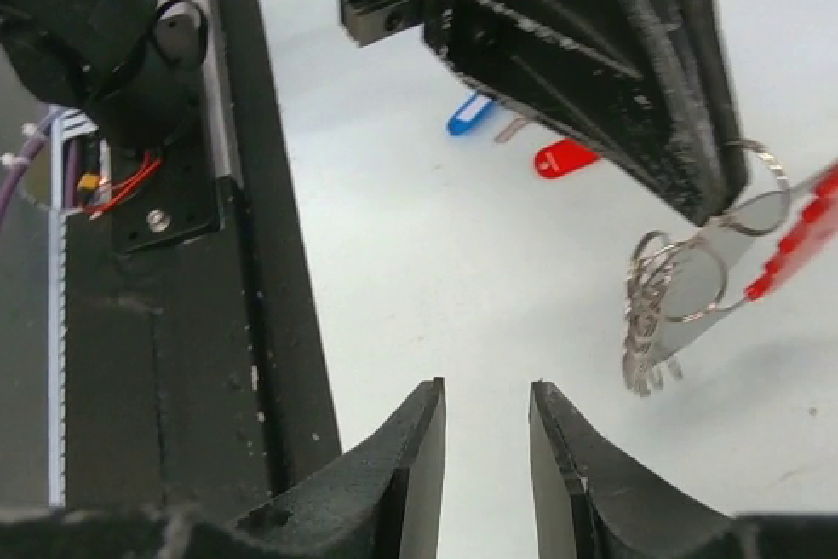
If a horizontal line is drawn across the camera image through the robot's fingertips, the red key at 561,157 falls above it.
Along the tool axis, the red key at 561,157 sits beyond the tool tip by 27 cm.
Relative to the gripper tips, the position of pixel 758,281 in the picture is higher.
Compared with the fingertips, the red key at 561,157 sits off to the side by 5 cm to the right.
